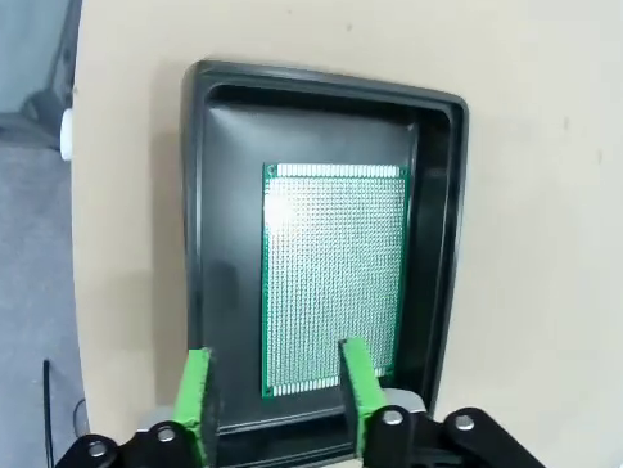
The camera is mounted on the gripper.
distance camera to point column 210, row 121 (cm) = 19.6
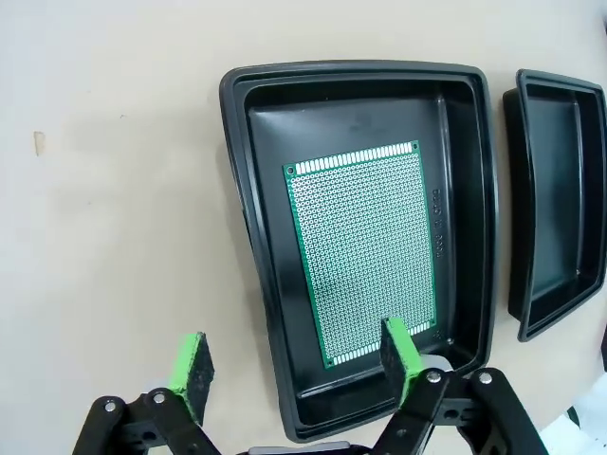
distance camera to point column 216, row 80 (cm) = 14.8
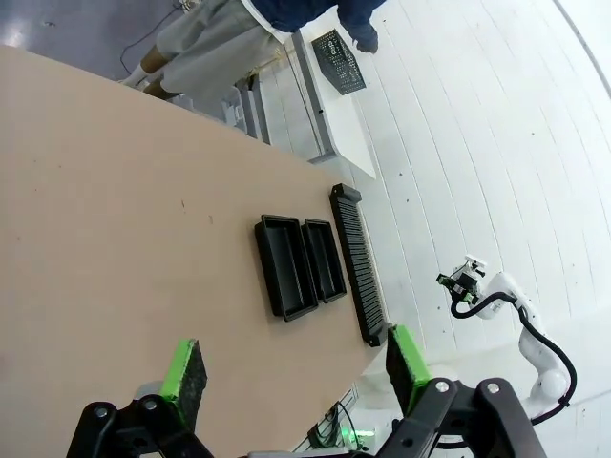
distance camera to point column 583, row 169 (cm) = 151.9
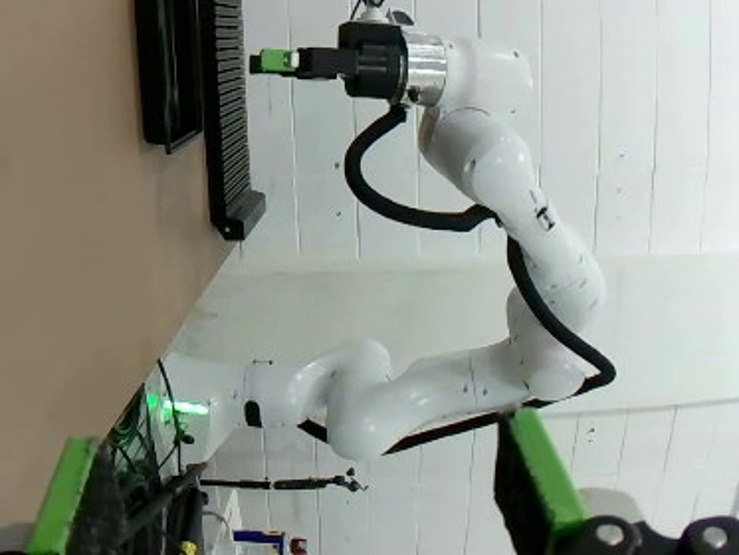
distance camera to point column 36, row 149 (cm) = 47.0
